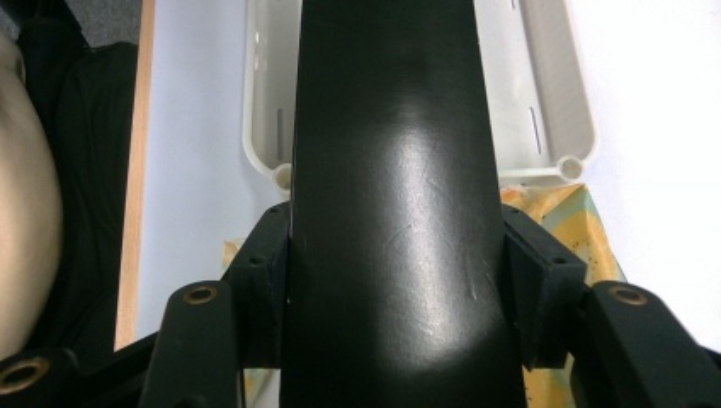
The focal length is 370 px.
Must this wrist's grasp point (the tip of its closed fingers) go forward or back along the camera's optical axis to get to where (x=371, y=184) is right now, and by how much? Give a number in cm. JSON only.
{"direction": "back", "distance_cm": 2.5}

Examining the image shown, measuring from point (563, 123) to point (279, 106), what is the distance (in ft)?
0.610

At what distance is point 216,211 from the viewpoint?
8.67 inches

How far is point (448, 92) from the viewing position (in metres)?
0.096

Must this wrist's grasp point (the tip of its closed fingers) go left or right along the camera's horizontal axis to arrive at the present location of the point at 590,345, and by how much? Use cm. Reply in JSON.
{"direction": "right", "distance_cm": 3.3}

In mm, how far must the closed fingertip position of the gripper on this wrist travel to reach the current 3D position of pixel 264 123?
151

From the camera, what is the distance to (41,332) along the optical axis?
0.895ft

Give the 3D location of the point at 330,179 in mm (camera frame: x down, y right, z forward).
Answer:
(-6, -7, 88)

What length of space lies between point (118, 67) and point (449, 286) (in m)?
0.361

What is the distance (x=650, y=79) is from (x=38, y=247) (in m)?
0.462

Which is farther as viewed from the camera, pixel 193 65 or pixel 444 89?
pixel 193 65

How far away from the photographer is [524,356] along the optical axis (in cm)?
7.9

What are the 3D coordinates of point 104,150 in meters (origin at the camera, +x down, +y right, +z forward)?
(-0.044, -0.212, 0.304)

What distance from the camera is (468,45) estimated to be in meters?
0.104

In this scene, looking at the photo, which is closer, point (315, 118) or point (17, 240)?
point (315, 118)

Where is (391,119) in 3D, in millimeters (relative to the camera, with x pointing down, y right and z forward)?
(-21, 8, 93)

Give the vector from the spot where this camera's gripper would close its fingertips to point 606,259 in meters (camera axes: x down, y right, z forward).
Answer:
(0.015, 0.089, 0.033)

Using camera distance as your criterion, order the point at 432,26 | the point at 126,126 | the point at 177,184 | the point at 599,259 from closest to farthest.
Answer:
the point at 432,26 → the point at 599,259 → the point at 177,184 → the point at 126,126

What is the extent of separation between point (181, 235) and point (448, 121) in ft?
0.590

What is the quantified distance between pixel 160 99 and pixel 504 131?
0.226 metres

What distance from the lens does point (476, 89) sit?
3.86 inches

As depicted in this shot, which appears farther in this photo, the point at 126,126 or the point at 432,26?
the point at 126,126

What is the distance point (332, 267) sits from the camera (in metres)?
0.082

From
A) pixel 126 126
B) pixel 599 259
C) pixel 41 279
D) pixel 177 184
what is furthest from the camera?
pixel 126 126

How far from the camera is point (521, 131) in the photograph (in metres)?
0.253

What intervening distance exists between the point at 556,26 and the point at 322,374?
0.888 feet

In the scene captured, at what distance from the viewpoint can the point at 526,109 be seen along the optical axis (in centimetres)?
25.8
